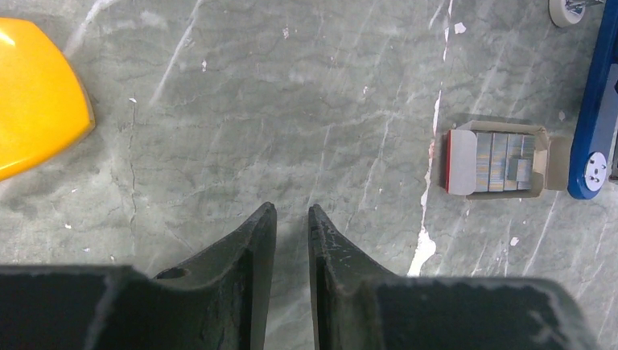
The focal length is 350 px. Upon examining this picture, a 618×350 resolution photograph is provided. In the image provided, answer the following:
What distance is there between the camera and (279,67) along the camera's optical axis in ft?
0.49

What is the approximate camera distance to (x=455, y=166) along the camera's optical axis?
18.3 centimetres

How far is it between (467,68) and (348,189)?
102mm

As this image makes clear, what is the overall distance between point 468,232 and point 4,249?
22.1 cm

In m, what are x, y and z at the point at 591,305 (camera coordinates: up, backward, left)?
(-0.106, -0.283, -0.229)

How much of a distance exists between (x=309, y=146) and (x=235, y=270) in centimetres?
8.8

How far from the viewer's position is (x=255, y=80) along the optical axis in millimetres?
145

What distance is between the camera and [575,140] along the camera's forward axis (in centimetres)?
24.9

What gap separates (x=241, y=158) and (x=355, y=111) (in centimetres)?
6.0

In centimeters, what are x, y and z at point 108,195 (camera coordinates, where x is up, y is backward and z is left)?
(-0.8, -12.5, 7.3)

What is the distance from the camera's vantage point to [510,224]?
228mm

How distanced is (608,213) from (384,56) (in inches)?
9.88

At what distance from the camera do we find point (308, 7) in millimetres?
152

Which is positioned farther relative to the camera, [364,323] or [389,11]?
[389,11]

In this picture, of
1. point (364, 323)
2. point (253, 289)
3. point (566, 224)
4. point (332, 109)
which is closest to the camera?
point (364, 323)

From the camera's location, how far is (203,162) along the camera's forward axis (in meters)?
0.14

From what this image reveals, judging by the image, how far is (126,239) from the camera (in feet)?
0.42

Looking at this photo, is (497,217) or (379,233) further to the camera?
(497,217)

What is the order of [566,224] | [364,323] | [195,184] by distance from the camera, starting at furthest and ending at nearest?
[566,224], [195,184], [364,323]

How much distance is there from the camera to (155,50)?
0.13 meters

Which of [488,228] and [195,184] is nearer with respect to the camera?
[195,184]

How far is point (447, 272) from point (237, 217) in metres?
0.13

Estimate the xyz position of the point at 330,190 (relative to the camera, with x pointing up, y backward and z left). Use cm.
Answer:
(-0.7, -16.6, -1.0)
